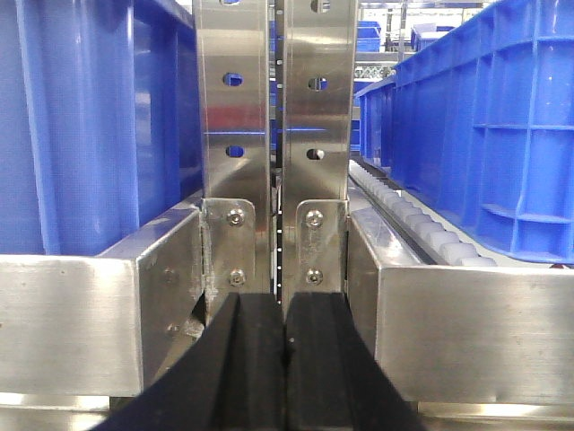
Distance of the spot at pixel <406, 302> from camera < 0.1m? no
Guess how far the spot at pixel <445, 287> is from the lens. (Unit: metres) 0.20m
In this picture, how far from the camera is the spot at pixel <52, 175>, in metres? 0.24m
